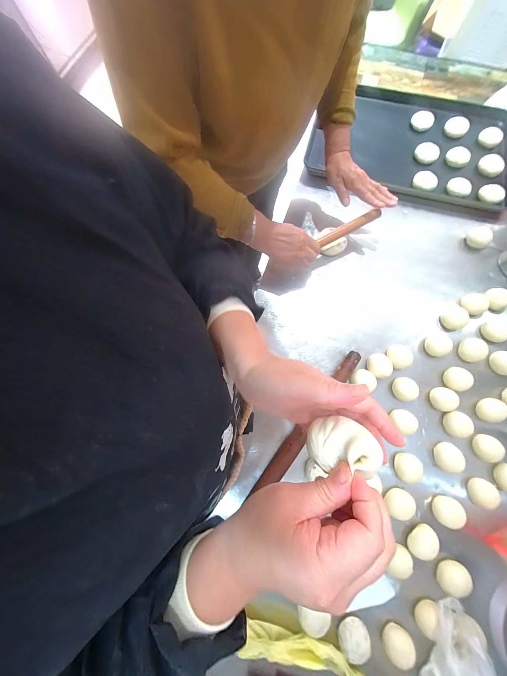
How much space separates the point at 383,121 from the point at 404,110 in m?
0.080

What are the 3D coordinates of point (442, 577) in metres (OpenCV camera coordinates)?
(0.356, 0.452, 0.446)

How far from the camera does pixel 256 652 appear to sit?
1.328 feet

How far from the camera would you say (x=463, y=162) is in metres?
0.738

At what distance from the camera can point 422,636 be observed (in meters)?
0.435

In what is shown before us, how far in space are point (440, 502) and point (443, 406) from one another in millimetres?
190

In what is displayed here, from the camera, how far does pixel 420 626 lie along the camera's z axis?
429 mm

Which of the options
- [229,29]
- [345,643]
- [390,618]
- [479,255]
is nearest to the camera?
[229,29]

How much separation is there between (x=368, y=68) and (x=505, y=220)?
1367 millimetres

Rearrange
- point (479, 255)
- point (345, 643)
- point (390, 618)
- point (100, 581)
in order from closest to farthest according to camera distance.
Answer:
point (100, 581)
point (345, 643)
point (390, 618)
point (479, 255)

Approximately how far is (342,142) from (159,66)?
44.3 centimetres

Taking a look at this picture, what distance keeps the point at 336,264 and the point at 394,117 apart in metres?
0.642

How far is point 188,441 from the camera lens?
188 millimetres

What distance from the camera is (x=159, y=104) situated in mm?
318

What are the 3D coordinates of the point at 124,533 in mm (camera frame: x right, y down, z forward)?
(-79, 119, 144)

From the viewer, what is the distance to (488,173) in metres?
0.739

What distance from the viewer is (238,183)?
60.0 cm

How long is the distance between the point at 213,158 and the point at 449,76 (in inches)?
69.81

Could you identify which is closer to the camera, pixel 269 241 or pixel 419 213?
pixel 269 241

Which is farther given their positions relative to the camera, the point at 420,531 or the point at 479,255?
the point at 479,255

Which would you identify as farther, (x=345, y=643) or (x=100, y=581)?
(x=345, y=643)

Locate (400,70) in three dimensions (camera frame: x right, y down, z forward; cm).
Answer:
(80.4, -147.0, 129.8)

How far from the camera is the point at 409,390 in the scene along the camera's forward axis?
51.9cm
